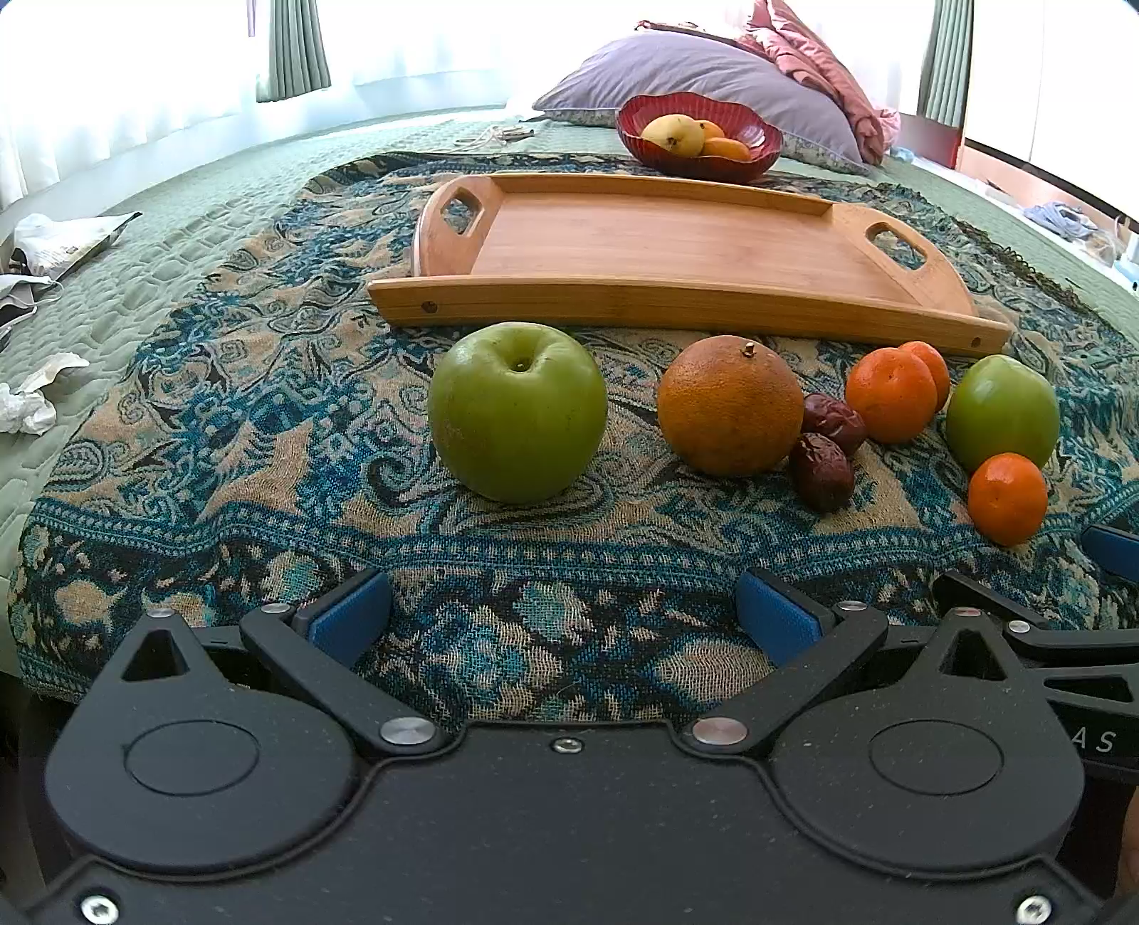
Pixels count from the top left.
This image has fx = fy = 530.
What's the grasp width for the green apple?
about 5.3 cm
The patterned blanket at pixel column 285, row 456 vs the green apple, which is nearer the lens?
the green apple
how far away is the wooden tray from the camera in this shot
about 33.2 cm
how far is the patterned blanket from the large orange at pixel column 730, row 406 in real life
about 15.7 cm
